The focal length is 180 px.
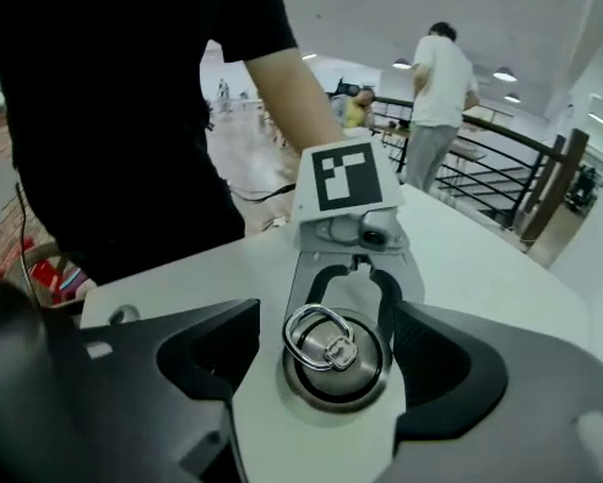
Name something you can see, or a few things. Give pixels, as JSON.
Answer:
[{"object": "lid", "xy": [333, 358]}, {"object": "person", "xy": [441, 102]}]

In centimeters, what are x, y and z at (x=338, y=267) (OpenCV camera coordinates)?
(3.2, 2.3, 15.9)

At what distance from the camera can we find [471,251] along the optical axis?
0.274m

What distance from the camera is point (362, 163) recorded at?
129 millimetres

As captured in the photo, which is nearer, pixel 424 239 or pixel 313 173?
pixel 313 173

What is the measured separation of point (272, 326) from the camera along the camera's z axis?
21.0cm

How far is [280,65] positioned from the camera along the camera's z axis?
185 millimetres

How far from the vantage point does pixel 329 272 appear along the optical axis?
0.165 m

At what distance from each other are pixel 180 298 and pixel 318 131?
0.280 metres

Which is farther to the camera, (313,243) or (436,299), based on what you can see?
(436,299)

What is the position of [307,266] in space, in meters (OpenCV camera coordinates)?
(0.005, 0.022, 0.164)

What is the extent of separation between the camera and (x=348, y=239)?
144mm

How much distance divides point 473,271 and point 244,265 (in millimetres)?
381

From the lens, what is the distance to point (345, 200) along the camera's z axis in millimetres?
134

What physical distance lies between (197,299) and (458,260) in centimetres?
41.8

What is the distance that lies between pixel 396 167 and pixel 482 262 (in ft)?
7.076

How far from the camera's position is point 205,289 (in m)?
0.240

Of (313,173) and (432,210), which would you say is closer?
(313,173)
